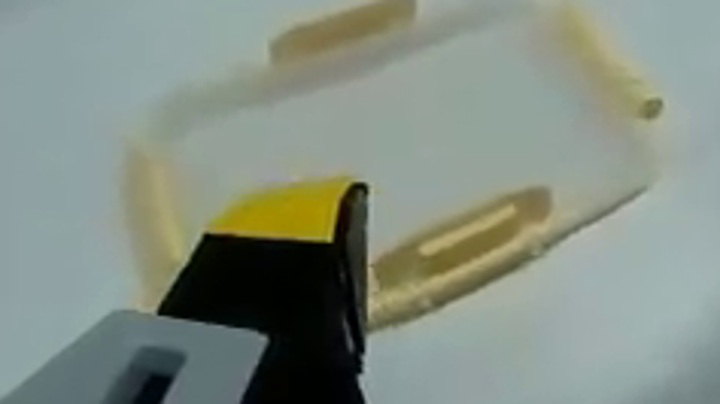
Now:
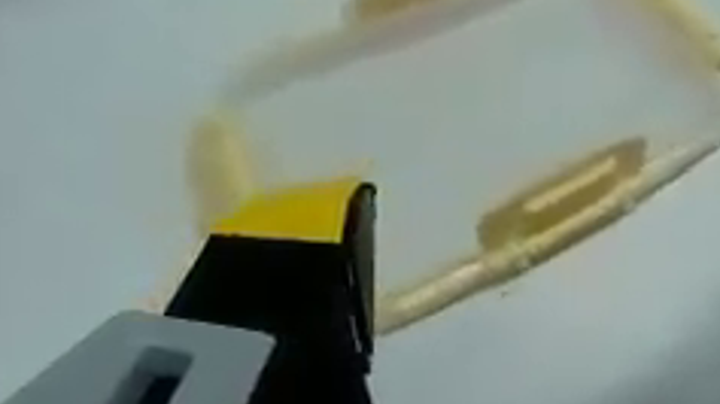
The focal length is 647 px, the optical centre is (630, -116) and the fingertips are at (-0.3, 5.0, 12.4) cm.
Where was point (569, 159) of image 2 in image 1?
[472, 204]
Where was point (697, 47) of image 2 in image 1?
[617, 93]
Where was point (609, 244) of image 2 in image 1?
[517, 287]
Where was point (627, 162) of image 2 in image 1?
[530, 209]
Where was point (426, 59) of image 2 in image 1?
[345, 100]
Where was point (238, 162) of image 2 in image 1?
[164, 196]
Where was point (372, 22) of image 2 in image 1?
[290, 64]
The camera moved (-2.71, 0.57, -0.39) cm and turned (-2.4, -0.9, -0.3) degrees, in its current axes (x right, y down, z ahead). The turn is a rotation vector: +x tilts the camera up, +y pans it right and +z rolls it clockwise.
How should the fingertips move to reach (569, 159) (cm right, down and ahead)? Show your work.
Same point in image 1: (472, 204)
Lens distortion: too large to triangulate
Depth ≈ 20.8 cm
Right of the camera ≈ -2.1 cm
Down from the camera ≈ 9.5 cm
Offset = (right, down, depth) − fingertips = (-2.1, 9.5, 20.8) − (-0.3, 5.0, 12.4) = (-1.8, 4.5, 8.4) cm
Between the fingers? no
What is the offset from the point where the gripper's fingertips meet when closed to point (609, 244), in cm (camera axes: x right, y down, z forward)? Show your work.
Same point in image 1: (517, 287)
Lens distortion: too large to triangulate
Depth ≈ 18.5 cm
Right of the camera ≈ -0.7 cm
Down from the camera ≈ 11.6 cm
Offset = (right, down, depth) − fingertips = (-0.7, 11.6, 18.5) − (-0.3, 5.0, 12.4) = (-0.4, 6.6, 6.1) cm
Between the fingers? no
